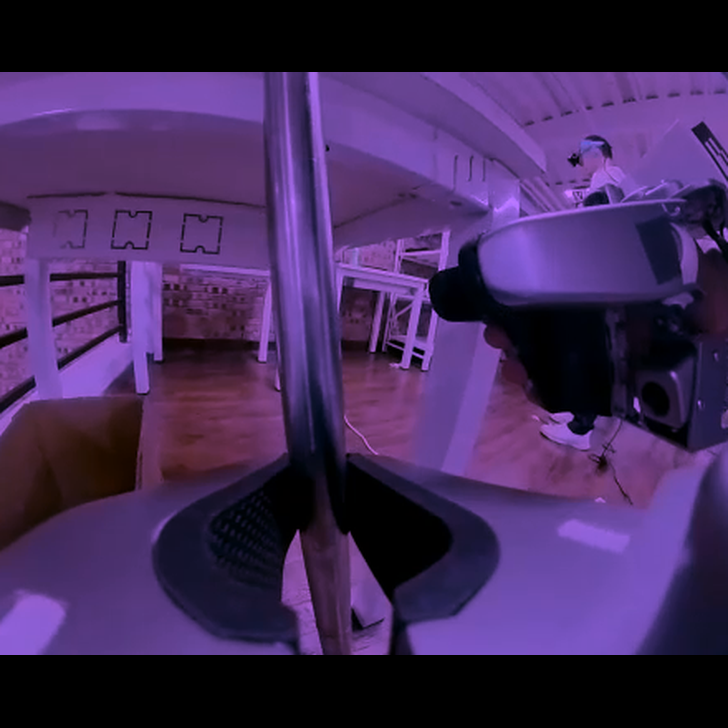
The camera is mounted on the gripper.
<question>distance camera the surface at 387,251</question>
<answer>226.6 cm.</answer>
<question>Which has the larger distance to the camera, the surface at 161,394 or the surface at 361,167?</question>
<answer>The surface at 161,394.</answer>
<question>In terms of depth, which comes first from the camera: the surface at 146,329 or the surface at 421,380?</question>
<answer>The surface at 146,329.</answer>
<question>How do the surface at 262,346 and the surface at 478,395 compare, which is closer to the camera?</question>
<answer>The surface at 478,395.</answer>
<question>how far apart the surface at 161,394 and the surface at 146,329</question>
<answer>59.9 cm.</answer>
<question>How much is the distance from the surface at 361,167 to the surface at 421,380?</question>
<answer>175.7 cm.</answer>
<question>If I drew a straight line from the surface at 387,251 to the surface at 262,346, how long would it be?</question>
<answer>149.6 cm.</answer>
